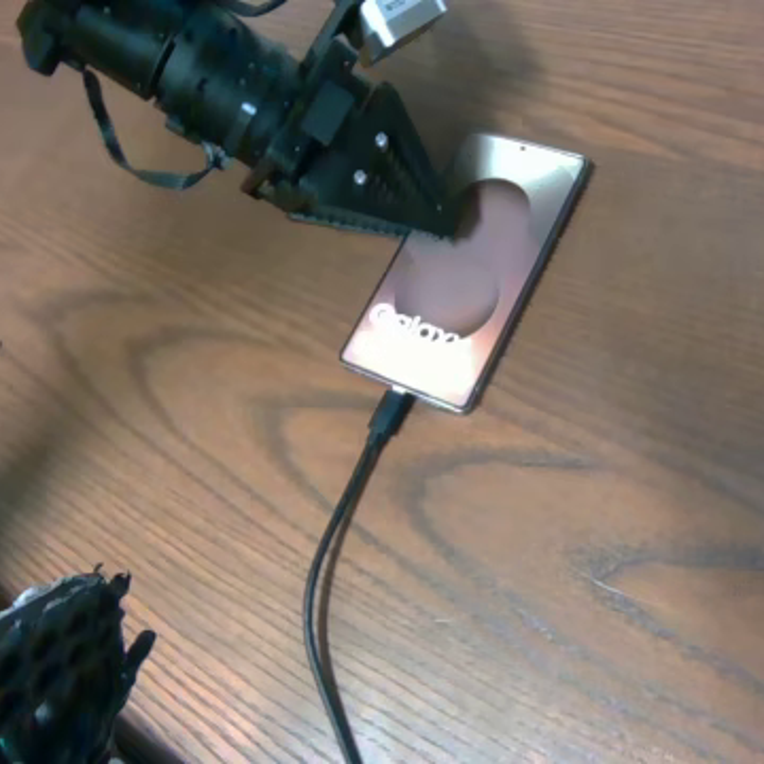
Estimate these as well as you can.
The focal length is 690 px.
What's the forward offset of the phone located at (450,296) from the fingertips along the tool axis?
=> Approximately 11.1 inches.
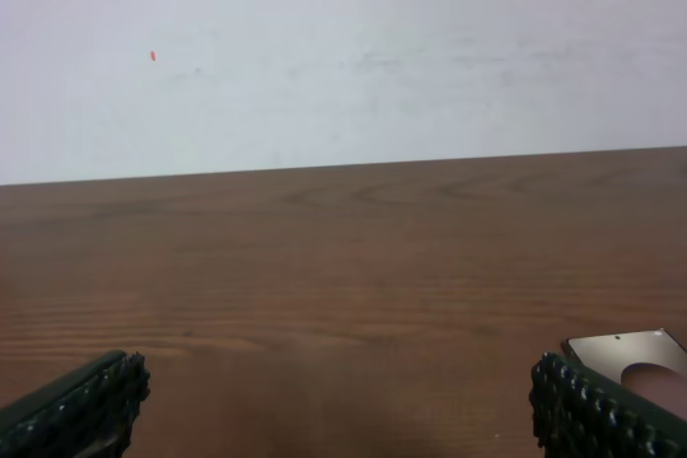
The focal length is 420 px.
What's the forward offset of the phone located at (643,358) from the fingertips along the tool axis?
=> Approximately 5.8 inches.
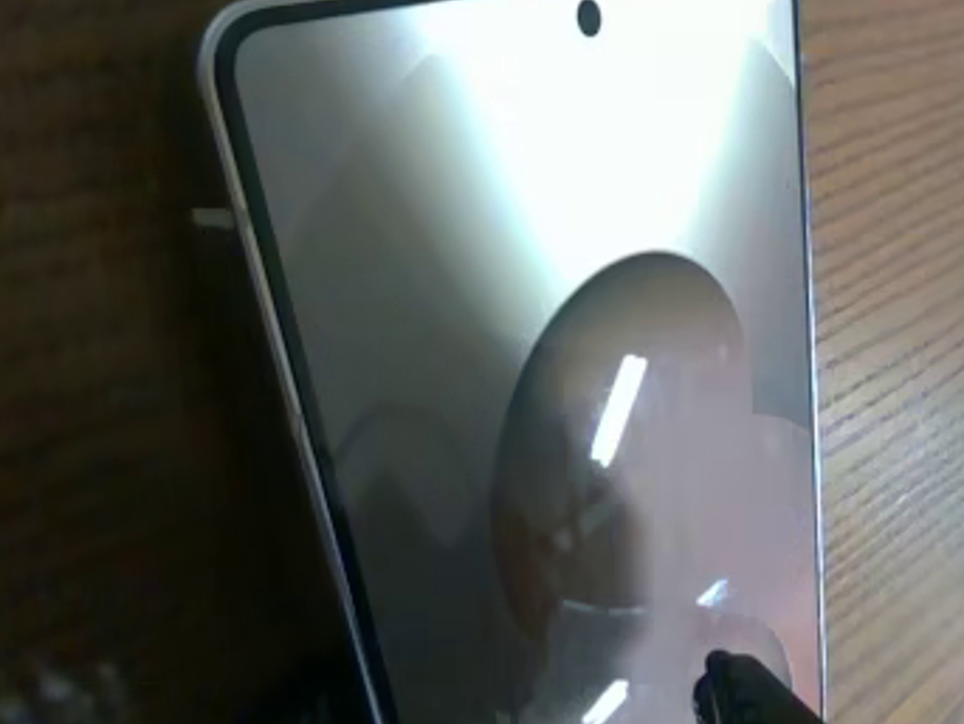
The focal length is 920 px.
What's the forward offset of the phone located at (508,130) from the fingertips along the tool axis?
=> Approximately 0.8 inches.
